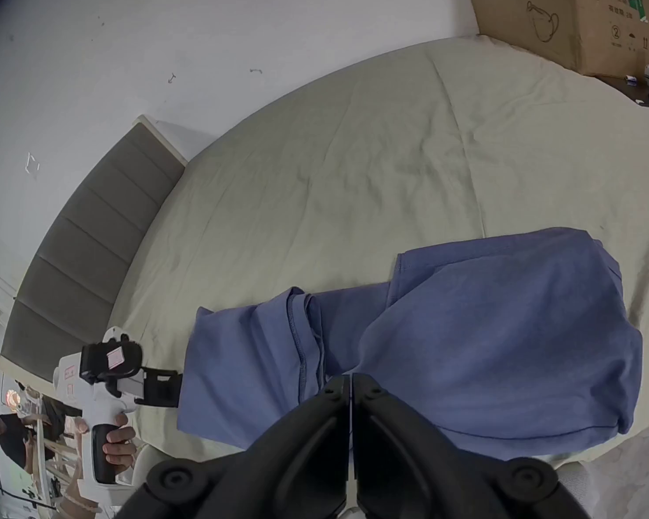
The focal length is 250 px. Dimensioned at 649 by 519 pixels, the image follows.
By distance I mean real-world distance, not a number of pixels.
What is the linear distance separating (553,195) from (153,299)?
0.682 meters

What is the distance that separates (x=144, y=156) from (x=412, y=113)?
1112mm

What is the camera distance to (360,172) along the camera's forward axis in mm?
331

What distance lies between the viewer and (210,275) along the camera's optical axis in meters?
0.379

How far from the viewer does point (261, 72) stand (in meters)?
0.832

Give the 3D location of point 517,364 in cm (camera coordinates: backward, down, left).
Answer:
(-12.0, 6.8, -12.6)

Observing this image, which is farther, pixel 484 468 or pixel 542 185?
pixel 542 185

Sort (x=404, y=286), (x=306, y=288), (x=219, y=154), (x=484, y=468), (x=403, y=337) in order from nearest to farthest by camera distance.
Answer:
(x=484, y=468)
(x=403, y=337)
(x=404, y=286)
(x=306, y=288)
(x=219, y=154)

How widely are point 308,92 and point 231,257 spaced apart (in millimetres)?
687

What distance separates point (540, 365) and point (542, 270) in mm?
72

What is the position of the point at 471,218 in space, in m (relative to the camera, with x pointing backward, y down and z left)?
(-0.212, -0.042, -0.142)

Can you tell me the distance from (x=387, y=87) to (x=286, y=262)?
48.1 centimetres

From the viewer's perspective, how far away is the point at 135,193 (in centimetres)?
82.3

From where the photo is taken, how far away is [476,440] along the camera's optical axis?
0.113 m

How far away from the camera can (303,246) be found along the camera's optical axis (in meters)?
0.303

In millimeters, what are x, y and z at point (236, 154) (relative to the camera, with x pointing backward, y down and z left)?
(-676, -309, 262)

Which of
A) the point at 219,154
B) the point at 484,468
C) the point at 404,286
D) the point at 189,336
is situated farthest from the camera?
the point at 219,154

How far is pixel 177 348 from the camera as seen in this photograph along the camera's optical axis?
0.326 m

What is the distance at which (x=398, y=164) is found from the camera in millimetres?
305

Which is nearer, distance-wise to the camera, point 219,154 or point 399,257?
point 399,257

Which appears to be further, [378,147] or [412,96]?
[412,96]

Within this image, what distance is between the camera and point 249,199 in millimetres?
450

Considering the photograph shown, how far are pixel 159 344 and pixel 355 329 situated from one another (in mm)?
360
